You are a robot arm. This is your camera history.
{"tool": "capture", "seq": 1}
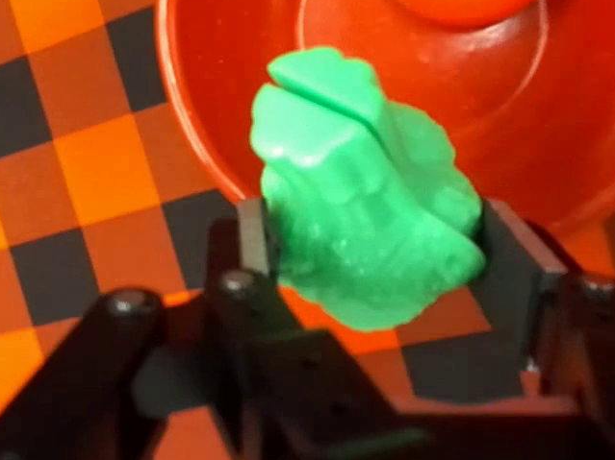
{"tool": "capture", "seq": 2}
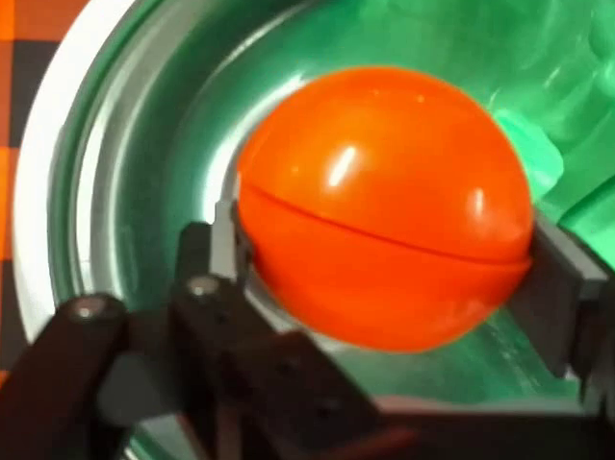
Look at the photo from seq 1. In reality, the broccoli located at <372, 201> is 44 mm wide.
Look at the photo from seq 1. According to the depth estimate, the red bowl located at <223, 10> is 251 mm from the camera.
